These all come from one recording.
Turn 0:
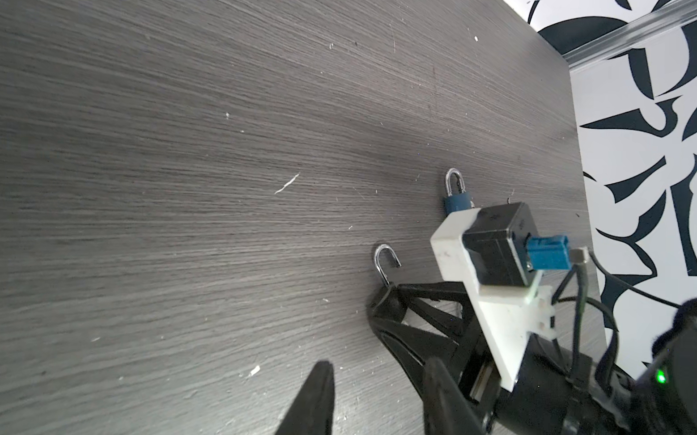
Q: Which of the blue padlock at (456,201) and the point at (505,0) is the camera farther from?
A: point at (505,0)
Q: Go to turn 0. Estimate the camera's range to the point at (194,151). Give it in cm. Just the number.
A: 19.2
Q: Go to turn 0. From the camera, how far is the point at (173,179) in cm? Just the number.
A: 18.4
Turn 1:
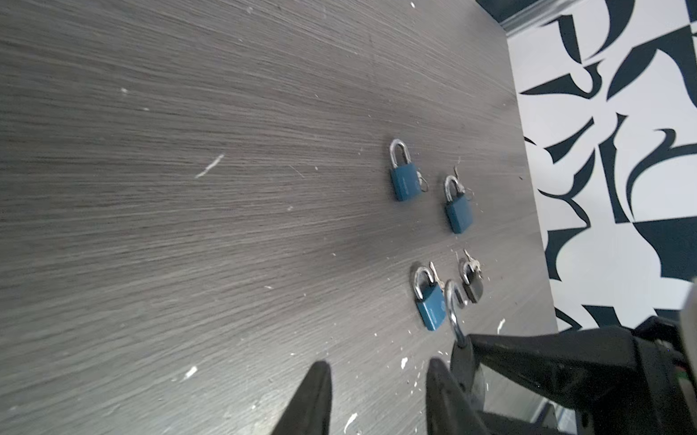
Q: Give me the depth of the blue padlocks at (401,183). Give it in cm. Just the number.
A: 31.6
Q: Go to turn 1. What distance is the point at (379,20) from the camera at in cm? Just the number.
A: 34.9
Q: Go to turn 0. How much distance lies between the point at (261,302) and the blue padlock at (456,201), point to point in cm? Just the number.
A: 21.7
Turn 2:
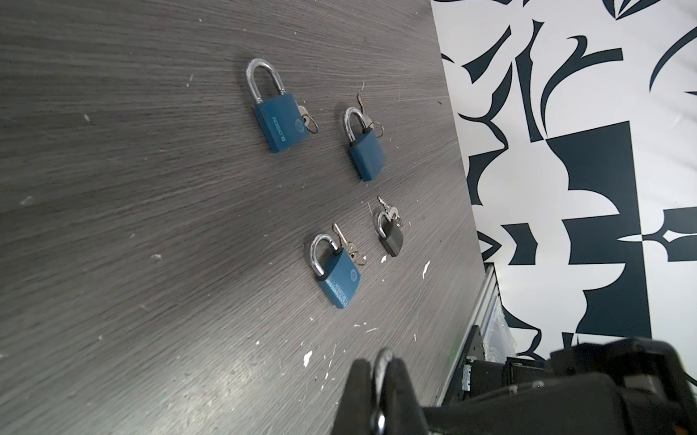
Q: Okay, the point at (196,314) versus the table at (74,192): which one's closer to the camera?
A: table at (74,192)
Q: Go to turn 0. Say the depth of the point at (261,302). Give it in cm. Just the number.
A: 20.5
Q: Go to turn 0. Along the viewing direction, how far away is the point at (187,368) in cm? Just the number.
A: 17.9
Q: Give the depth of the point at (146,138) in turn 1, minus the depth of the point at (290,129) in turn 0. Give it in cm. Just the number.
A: -4.4
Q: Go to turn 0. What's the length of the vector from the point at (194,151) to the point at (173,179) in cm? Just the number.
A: 2.0
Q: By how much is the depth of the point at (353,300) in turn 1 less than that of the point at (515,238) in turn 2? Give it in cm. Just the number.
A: 40.2
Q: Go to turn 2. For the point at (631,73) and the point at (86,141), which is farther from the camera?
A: point at (631,73)
